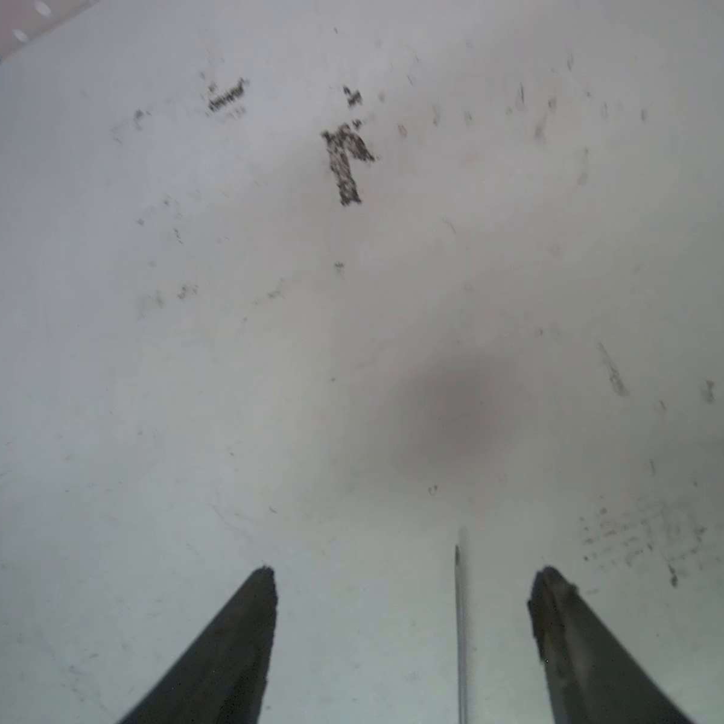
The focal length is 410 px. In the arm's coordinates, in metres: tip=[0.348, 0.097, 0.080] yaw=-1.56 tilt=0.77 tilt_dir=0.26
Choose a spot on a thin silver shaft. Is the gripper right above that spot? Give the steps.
Thin silver shaft: at (462, 629)
Spot straight below the gripper: (442, 542)
Gap right in the image ≈ 0.006 m
Gap up in the image ≈ -0.028 m
Image right, in the arm's axes = (cos(yaw), sin(yaw)) = (cos(-1.56), sin(-1.56)) = (0.011, -1.000)
Image up, in the arm's axes = (-sin(yaw), cos(yaw)) = (1.000, 0.011)
Move = gap right × image right + gap up × image up = 0.006 × (0.011, -1.000) + (-0.028) × (1.000, 0.011) = (-0.028, -0.006) m
Goal = tip + move = (0.348, 0.097) + (-0.028, -0.006) = (0.320, 0.091) m
Length of the move = √((-0.028)² + (-0.006)²) = 0.029 m
Lined up (within 0.02 m)? 0.029 ≥ 0.02, so no
